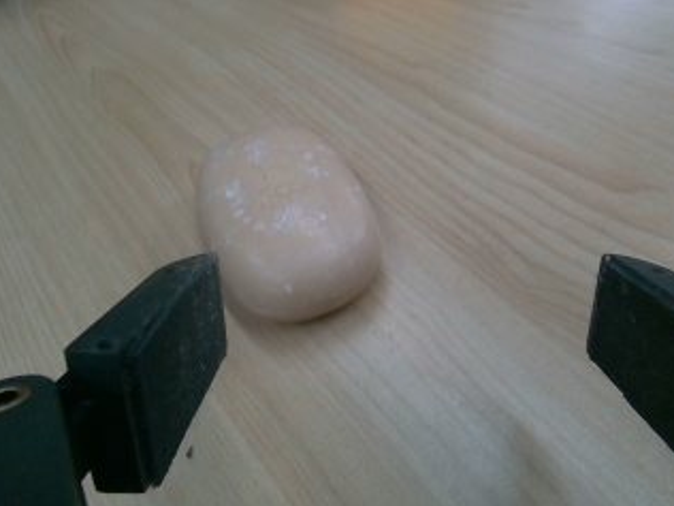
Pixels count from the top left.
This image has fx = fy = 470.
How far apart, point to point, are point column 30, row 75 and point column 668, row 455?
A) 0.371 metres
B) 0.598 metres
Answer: A)
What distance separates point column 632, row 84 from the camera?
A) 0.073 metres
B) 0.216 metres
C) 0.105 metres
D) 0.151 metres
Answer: B)
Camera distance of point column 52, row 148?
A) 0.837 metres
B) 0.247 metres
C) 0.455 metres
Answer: B)
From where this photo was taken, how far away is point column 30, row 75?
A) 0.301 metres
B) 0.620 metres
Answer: A)
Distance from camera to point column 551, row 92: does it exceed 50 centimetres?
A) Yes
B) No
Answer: B)
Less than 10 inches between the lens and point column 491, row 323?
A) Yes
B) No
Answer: A)
